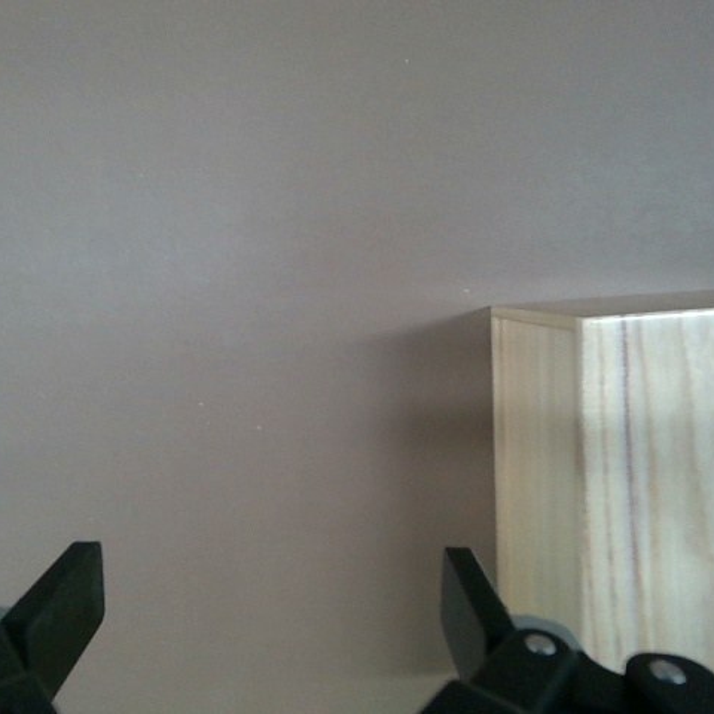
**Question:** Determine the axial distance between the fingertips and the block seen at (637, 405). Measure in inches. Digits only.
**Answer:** 9.1

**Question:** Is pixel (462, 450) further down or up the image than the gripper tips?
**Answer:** up

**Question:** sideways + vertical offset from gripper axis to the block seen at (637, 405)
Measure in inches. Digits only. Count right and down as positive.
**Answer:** 9.2, -0.5

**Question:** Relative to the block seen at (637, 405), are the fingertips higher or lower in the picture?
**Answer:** lower

